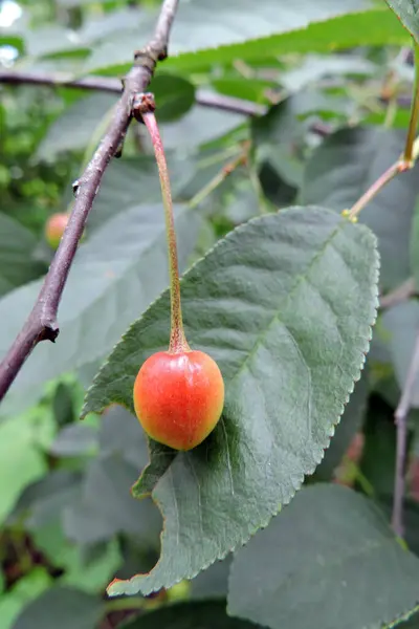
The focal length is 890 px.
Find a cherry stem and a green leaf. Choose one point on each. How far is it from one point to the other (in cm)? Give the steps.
Cherry stem: pixel (170, 232), depth ≈ 14.1 cm
Green leaf: pixel (266, 373), depth ≈ 15.7 cm
Difference in the image plane ≈ 2.9 cm
Depth difference = 15.7 − 14.1 = 1.6 cm
Straight-line distance = √(difference in the image plane² + depth difference²) = √(2.9² + 1.6²) = 3.3 cm
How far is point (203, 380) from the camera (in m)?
0.14
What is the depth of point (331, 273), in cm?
17.0
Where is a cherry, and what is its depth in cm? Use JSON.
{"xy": [180, 368], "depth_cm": 14.1}
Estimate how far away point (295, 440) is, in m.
0.15
